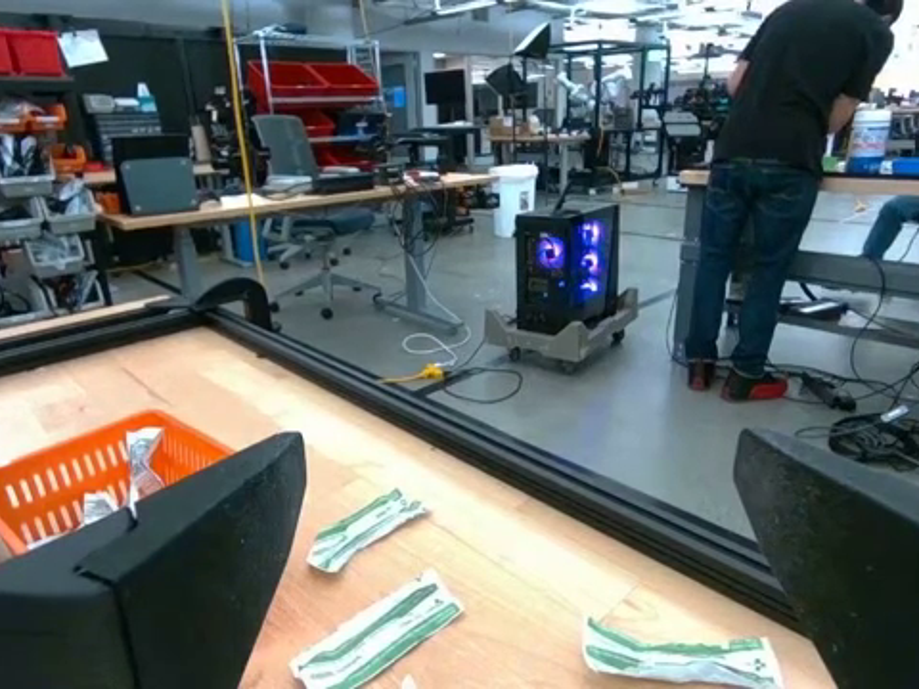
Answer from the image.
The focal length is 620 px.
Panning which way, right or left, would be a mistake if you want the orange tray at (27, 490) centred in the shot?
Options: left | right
right
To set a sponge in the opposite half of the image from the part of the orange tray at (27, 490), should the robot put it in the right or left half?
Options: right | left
right
